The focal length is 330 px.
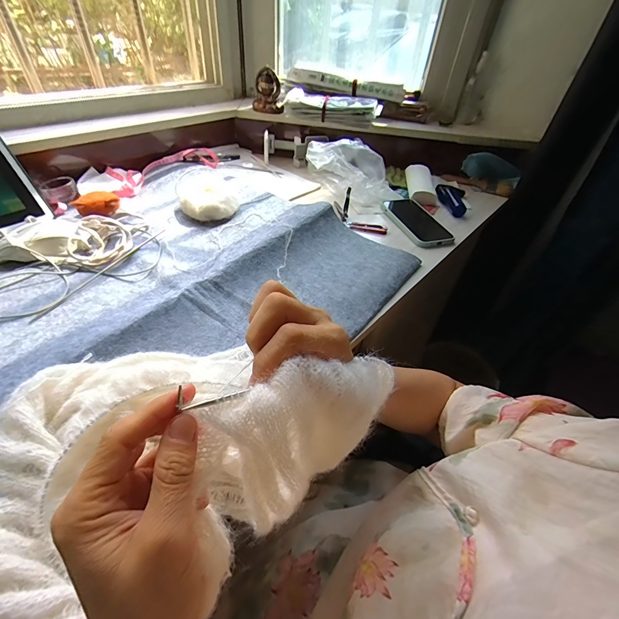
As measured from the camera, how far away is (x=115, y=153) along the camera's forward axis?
2.444 feet

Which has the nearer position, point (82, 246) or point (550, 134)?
point (82, 246)

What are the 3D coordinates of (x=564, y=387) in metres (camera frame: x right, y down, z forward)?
(1.125, 0.344, 1.445)

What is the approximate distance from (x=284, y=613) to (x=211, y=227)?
532 mm

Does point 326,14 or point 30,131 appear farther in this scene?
point 326,14

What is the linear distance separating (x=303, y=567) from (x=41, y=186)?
73.6 centimetres

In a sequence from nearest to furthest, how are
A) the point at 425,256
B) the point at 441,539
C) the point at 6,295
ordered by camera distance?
the point at 441,539 < the point at 6,295 < the point at 425,256

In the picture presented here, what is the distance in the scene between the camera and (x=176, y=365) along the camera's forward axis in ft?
0.976

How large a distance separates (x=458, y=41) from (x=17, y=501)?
1.017 metres

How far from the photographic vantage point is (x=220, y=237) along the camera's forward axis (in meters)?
0.550

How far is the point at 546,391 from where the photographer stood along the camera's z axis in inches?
58.51

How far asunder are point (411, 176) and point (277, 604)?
2.613 ft

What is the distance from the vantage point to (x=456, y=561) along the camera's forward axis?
0.230 metres

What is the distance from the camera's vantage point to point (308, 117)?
0.786 meters

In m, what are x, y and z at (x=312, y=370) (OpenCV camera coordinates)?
(0.002, 0.035, 0.186)

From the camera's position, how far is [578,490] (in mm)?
216

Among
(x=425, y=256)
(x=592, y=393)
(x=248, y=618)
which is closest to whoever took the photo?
(x=248, y=618)

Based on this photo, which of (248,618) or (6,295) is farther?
(6,295)

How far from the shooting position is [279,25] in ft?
2.609

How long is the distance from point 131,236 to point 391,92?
0.683m

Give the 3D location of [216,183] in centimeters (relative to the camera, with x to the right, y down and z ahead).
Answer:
(-17.2, -23.2, 60.3)

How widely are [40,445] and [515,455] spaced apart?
36.5 centimetres

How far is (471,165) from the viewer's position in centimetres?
78.0
